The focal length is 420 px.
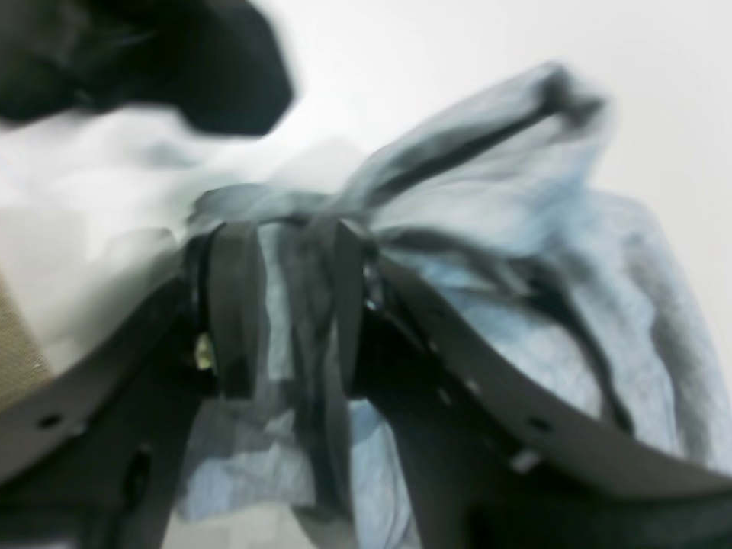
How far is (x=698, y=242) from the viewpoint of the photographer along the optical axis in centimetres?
24.5

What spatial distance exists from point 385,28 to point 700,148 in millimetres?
181

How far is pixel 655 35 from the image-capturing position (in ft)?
0.76

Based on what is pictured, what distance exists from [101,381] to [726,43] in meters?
0.33

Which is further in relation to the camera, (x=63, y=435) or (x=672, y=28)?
(x=672, y=28)

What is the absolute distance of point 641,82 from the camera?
230mm

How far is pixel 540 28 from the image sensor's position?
0.698ft

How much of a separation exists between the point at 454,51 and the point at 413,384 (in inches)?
6.99

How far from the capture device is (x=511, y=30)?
20.8 centimetres

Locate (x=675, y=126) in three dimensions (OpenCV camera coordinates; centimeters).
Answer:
(16.0, -7.8, 23.7)

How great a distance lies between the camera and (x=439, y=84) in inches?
7.94

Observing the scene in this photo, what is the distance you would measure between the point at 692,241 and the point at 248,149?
0.24 metres

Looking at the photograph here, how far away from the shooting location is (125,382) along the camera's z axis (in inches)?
2.35

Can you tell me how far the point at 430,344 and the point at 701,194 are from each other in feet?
0.81

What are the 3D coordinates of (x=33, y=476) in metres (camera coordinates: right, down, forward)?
(-0.036, 0.022, 0.041)

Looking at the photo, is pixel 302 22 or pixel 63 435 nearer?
pixel 63 435

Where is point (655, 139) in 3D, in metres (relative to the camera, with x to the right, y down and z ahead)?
(0.149, -0.070, 0.235)

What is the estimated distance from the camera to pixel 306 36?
0.607ft

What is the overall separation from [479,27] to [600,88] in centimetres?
7.1

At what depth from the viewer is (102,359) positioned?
0.06 m
